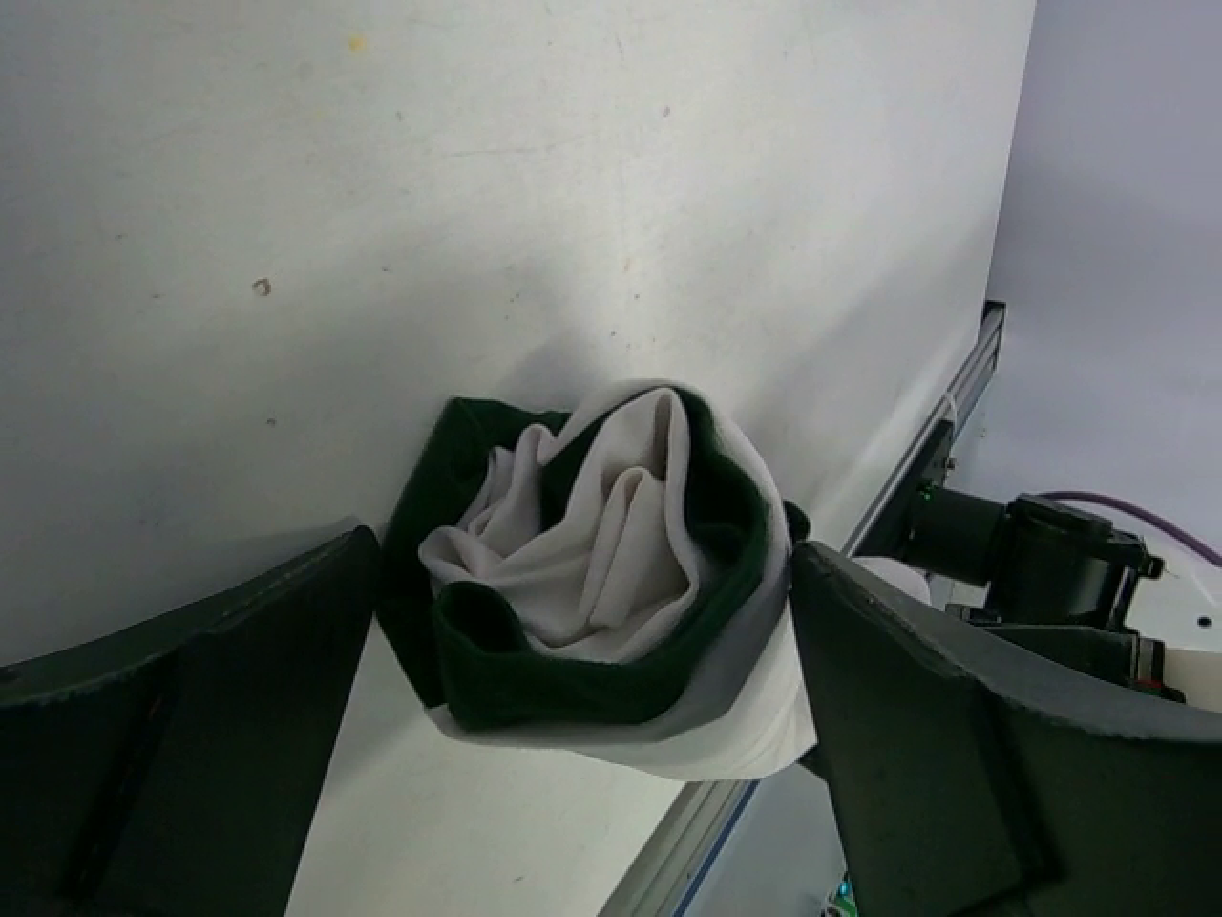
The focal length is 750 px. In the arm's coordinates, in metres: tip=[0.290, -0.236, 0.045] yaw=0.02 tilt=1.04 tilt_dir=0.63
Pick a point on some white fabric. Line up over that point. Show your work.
White fabric: at (600, 583)
Spot straight below the gripper: (578, 552)
Offset right in the picture ≈ -0.007 m, ignoring height (the point only appears right of the landing spot because of the viewpoint)
Offset up in the picture ≈ -0.001 m
Picture right, in the arm's axes = (cos(yaw), sin(yaw)) = (cos(0.02), sin(0.02)) = (1.000, 0.020)
Picture up, in the arm's axes = (-sin(yaw), cos(yaw)) = (-0.020, 1.000)
Move = offset right · picture right + offset up · picture up = -0.007 · (1.000, 0.020) + (-0.001) · (-0.020, 1.000) = (-0.007, -0.001) m
Target = tip + move = (0.290, -0.236) + (-0.007, -0.001) = (0.283, -0.237) m
Distance to move = √((-0.007)² + (-0.001)²) = 0.007 m
Lined up to begin with (within 0.02 m)? 0.007 < 0.02, so yes
